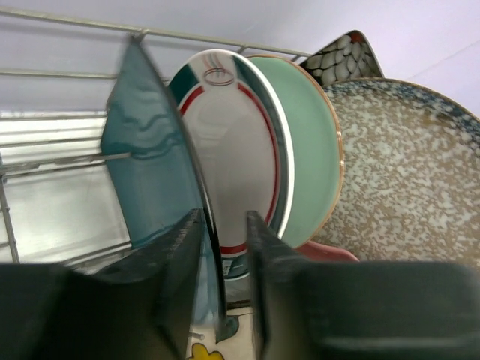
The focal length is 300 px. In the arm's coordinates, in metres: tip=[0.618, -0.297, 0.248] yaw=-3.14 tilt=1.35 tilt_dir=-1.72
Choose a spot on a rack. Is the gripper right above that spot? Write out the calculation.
Rack: pixel (20, 169)
Where the gripper would land: (114, 264)
Error right in the picture ~ -0.102 m
Error up in the picture ~ 0.075 m
Picture right, in the arm's axes = (cos(yaw), sin(yaw)) = (cos(-3.14), sin(-3.14)) = (-1.000, -0.002)
Picture up, in the arm's axes = (-sin(yaw), cos(yaw)) = (0.002, -1.000)
Move = error right * picture right + error up * picture up = -0.102 * (-1.000, -0.002) + 0.075 * (0.002, -1.000) = (0.102, -0.075) m
Target = tip + move = (0.618, -0.297) + (0.102, -0.075) = (0.720, -0.372) m
Distance to move = sqrt(0.102**2 + (-0.075)**2) = 0.127 m
Lined up (within 0.02 m)? 0.127 >= 0.02, so no
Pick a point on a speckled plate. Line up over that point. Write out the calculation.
Speckled plate: pixel (409, 204)
Where the gripper would land: (114, 264)
Error right in the picture ~ 0.191 m
Error up in the picture ~ 0.045 m
Picture right, in the arm's axes = (cos(yaw), sin(yaw)) = (cos(-3.14), sin(-3.14)) = (-1.000, -0.002)
Picture up, in the arm's axes = (-sin(yaw), cos(yaw)) = (0.002, -1.000)
Move = error right * picture right + error up * picture up = 0.191 * (-1.000, -0.002) + 0.045 * (0.002, -1.000) = (-0.191, -0.045) m
Target = tip + move = (0.618, -0.297) + (-0.191, -0.045) = (0.427, -0.342) m
Distance to move = sqrt((-0.191)**2 + (-0.045)**2) = 0.196 m
Lined up before moving (within 0.02 m)? 0.196 >= 0.02, so no
